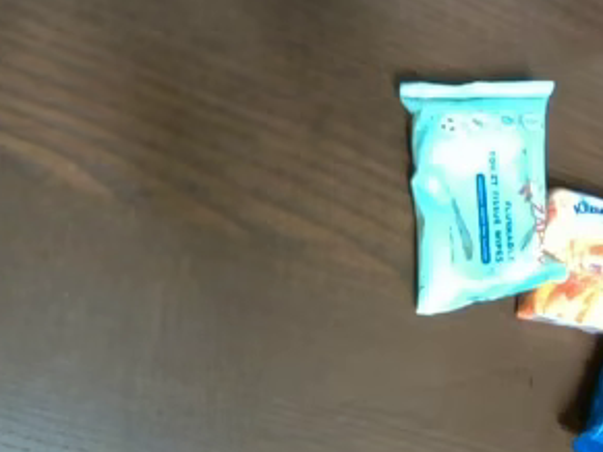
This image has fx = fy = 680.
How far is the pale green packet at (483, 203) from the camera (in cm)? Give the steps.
Real span: about 12.2 cm
Edge pixels: (477, 83), (489, 299)
Span in the image = sqrt((489 - 477)^2 + (299 - 83)^2) = 216 px
Distance from the camera = focal length * real span / span in the image = 680 * 12.2 / 216 = 38.4 cm
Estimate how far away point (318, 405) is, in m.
0.366
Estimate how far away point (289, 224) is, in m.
0.369
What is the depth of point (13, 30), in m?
0.343
